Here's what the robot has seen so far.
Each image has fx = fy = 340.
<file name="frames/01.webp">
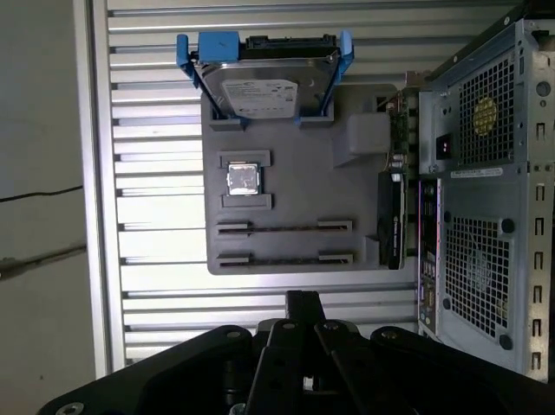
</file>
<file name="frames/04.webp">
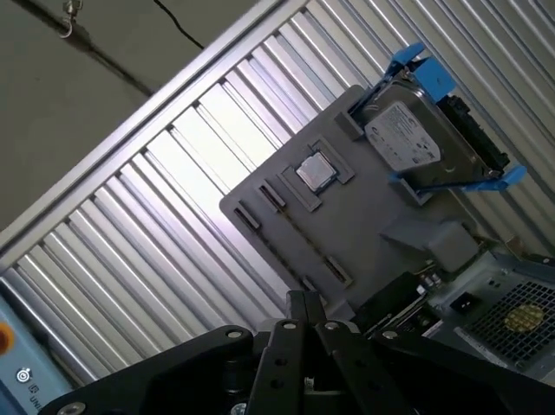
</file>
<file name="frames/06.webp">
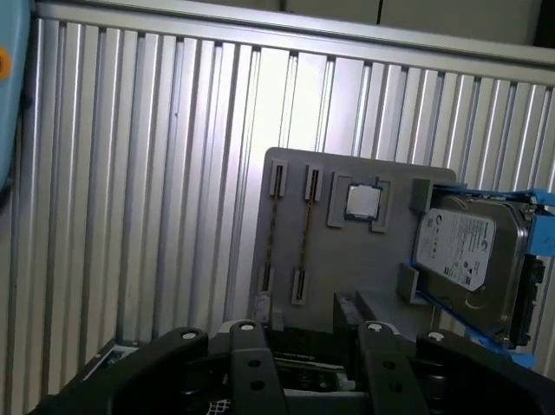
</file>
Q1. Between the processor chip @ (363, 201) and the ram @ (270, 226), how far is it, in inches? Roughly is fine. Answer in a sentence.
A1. The distance of the ram @ (270, 226) from the processor chip @ (363, 201) is about 4 in.

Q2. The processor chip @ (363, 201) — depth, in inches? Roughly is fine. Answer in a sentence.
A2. In this image, the depth of the processor chip @ (363, 201) is roughly 14 in.

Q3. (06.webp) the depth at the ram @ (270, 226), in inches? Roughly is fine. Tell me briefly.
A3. The scene depth at the ram @ (270, 226) is 14 in.

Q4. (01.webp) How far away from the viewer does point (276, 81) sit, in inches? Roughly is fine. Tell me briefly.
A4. The distance between the lens and point (276, 81) is 10 in.

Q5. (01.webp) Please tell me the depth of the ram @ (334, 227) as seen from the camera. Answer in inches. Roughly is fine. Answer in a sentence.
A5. From where the picture was taken, the ram @ (334, 227) is about 14 in away.

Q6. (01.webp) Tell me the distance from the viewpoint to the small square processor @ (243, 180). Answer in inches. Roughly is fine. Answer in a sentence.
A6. From the look of it, the small square processor @ (243, 180) is 14 in from the camera.

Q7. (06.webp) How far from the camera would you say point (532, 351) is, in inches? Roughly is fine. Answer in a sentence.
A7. Seen from the camera, point (532, 351) lies at a depth of 16 in.

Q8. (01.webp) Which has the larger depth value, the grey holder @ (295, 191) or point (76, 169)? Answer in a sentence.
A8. Between point (76, 169) and the grey holder @ (295, 191), the one that lies farther from the camera is point (76, 169).

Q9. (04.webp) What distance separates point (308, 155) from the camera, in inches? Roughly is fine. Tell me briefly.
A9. From the lens, point (308, 155) is about 15 in away.

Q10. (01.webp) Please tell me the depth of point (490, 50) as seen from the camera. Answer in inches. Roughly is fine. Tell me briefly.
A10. Point (490, 50) has a depth from the camera of 10 in.

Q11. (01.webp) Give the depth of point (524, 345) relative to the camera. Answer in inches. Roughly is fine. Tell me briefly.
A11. The scene depth at point (524, 345) is 9 in.

